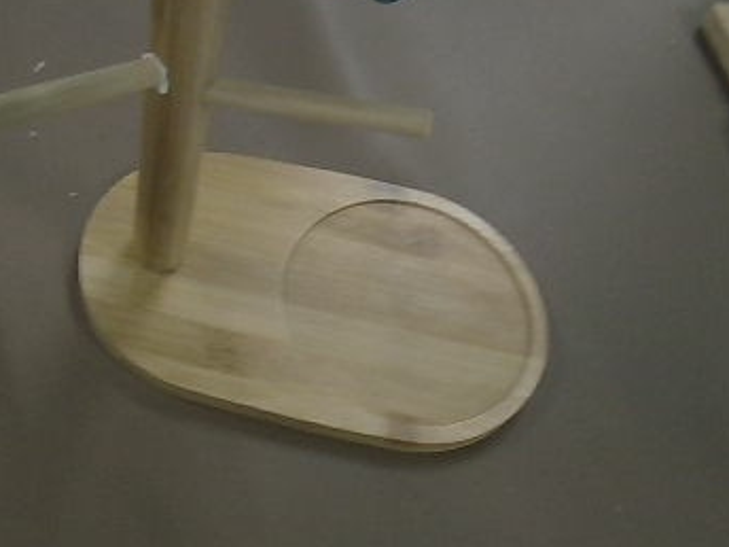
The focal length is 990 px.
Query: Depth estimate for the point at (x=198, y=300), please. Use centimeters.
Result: 43.4 cm
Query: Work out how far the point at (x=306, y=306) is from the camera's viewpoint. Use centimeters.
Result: 44.7 cm
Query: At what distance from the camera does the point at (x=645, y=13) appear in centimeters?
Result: 62.4 cm
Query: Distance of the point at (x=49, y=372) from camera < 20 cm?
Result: No
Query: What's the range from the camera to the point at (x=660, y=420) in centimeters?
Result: 47.3 cm
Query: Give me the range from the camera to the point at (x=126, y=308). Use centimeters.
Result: 42.2 cm
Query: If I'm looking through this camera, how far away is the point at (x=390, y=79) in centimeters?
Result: 54.4 cm
